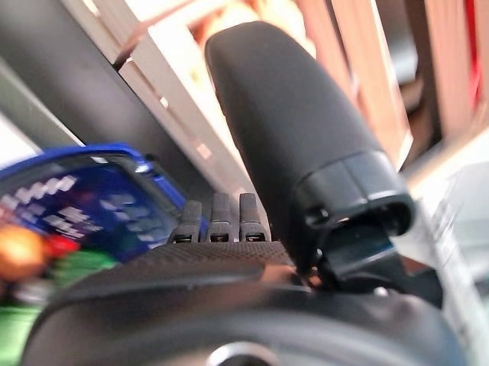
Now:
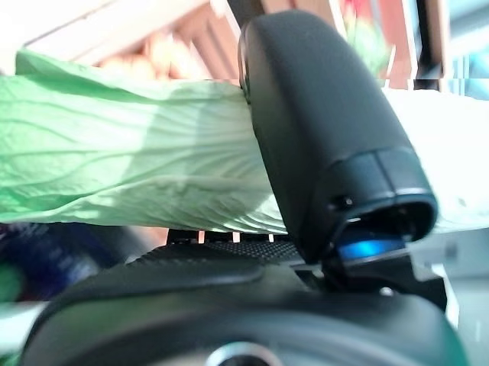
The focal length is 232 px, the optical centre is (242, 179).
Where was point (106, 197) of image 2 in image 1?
out of view
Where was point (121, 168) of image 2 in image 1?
out of view
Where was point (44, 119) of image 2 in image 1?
out of view
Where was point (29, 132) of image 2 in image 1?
out of view
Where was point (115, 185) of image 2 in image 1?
out of view
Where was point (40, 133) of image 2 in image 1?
out of view
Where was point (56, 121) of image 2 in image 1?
out of view
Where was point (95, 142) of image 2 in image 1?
out of view
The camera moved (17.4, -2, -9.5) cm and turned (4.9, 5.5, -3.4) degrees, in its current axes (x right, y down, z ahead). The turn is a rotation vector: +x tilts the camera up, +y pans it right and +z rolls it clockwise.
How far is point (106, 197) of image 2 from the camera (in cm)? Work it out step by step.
In image 1: out of view, so can't triangulate
Estimated depth ≈ 10.6 cm
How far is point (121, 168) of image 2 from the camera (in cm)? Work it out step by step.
In image 1: out of view, so can't triangulate
Estimated depth ≈ 10.6 cm
